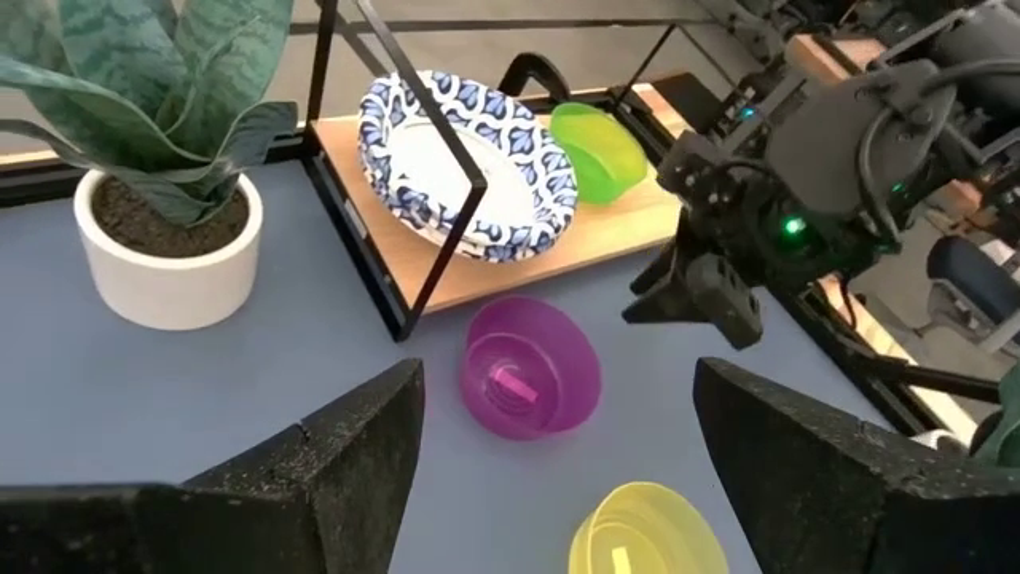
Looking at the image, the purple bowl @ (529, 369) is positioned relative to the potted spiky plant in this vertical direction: down.
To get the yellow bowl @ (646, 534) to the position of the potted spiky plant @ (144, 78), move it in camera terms 27.5 cm left, 28.3 cm up and 13.7 cm back.
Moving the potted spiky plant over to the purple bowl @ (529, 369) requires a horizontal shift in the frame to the right.
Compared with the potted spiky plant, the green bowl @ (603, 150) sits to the right in the photo.
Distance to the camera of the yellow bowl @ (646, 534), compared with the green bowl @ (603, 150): closer.
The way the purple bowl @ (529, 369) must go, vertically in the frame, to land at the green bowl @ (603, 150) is up.
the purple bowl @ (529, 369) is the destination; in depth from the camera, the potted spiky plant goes farther
